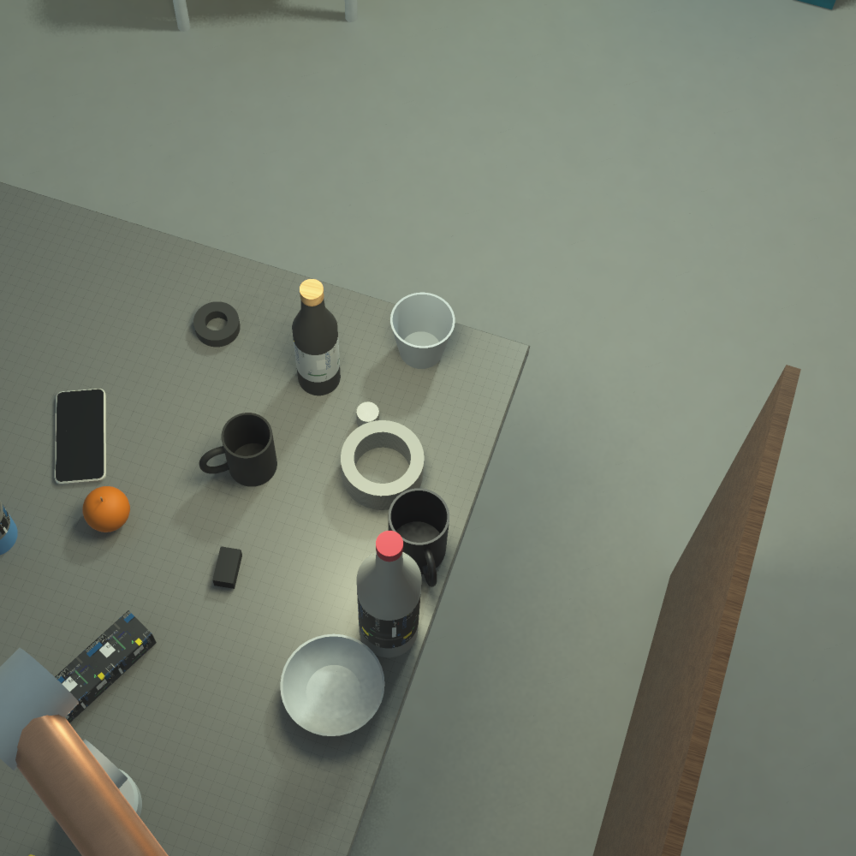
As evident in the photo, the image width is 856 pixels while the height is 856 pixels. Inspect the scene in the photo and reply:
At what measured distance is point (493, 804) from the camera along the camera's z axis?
230.4 cm

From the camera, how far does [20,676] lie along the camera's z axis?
1.07m

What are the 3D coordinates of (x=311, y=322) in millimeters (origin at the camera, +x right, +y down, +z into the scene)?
(-150, -136, 1734)

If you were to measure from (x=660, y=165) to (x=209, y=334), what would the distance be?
1373 millimetres

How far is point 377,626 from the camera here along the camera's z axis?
1.61 m

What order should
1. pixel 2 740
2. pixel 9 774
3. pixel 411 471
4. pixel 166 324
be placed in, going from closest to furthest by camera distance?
pixel 2 740 < pixel 9 774 < pixel 411 471 < pixel 166 324

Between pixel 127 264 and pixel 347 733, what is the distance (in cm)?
77.5

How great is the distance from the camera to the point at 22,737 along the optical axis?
1059 millimetres

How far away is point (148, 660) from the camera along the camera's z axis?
67.32 inches

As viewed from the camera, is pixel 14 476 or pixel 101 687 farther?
pixel 14 476

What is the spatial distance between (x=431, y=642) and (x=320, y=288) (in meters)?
0.94

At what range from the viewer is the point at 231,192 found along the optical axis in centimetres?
285.4

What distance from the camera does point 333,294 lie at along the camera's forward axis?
1960 mm

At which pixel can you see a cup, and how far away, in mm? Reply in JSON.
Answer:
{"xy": [422, 329], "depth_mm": 1928}

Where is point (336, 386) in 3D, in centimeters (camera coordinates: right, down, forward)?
(-12.8, -5.8, 189.1)

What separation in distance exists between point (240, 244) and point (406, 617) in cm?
139.2

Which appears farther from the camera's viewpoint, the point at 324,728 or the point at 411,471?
the point at 411,471

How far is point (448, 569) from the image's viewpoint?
1.78 m
